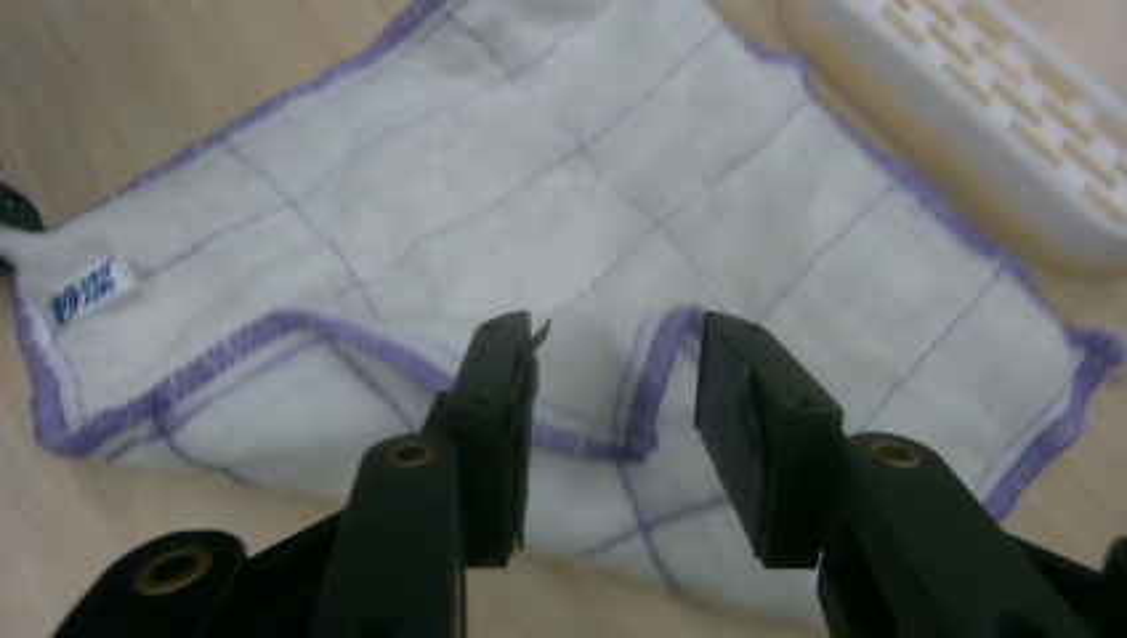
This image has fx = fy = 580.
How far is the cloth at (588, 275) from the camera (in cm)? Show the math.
Physical size ≈ 31.3 cm
Edge pixels: (145, 175), (1091, 389)
Size in pixels = √((1091 − 145)² + (389 − 175)²) = 970 px
Depth = focal length × physical size / size in pixels = 580 × 31.3 / 970 = 18.7 cm
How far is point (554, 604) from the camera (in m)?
0.154
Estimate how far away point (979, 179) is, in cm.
19.2
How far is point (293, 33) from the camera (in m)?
0.212
